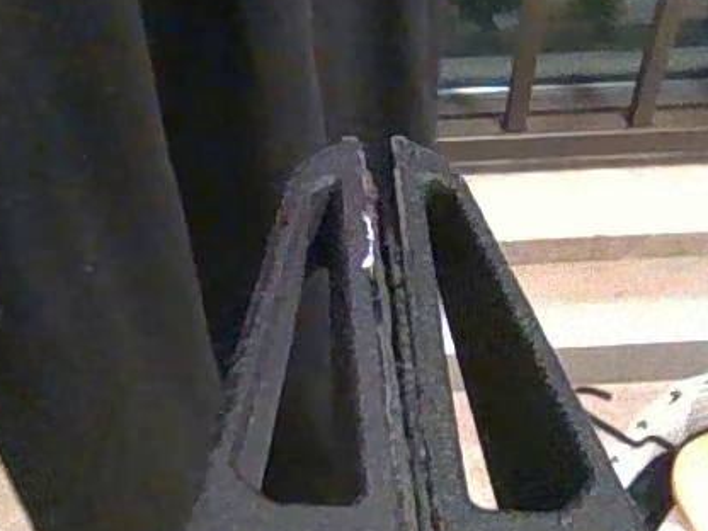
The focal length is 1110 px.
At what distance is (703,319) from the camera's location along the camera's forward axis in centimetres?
128.7

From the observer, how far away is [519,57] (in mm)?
1098

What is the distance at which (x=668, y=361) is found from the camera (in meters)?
1.327

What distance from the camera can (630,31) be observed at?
3.753 feet

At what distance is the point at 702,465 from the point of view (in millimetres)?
870
